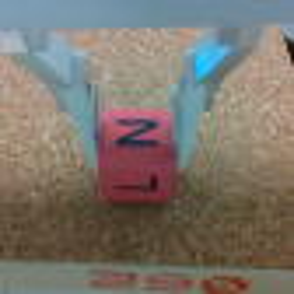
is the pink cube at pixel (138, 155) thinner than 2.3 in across Yep.
